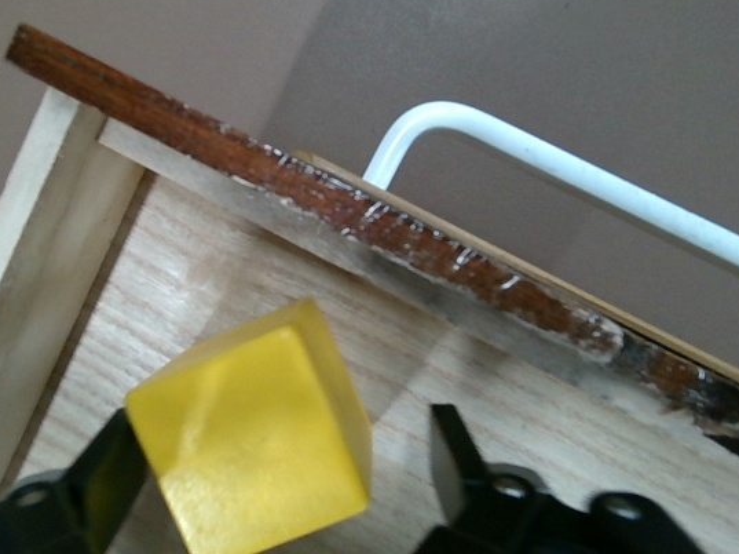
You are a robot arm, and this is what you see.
Looking at a see-through print of this image from the printed side, is the handle at 526,148 to the left or right of the block at 252,430? Answer in JSON.
Answer: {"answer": "right"}
If this camera image were flipped horizontally once, which side of the block at 252,430 would the handle at 526,148 be on: right or left? Answer in JSON.
Answer: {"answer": "left"}
